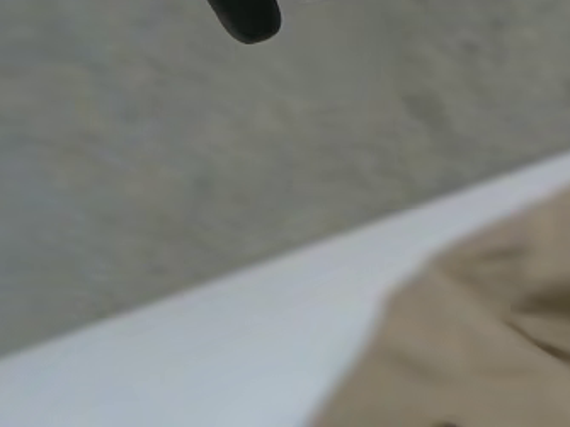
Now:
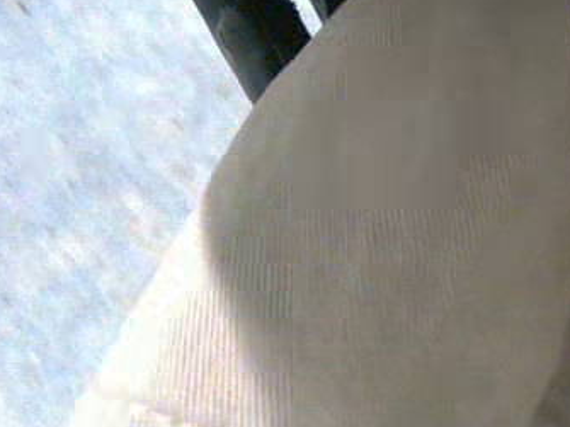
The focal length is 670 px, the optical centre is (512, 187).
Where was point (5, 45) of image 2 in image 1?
out of view
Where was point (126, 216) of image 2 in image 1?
[69, 82]
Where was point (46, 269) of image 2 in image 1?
out of view
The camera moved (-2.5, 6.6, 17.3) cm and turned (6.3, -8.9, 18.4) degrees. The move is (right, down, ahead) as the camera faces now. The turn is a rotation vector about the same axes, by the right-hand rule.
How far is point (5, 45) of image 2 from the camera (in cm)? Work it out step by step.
Match in image 1: out of view, so can't triangulate
Depth ≈ 44.4 cm
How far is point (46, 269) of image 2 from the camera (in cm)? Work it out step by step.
Match in image 1: out of view, so can't triangulate
Depth ≈ 45.5 cm
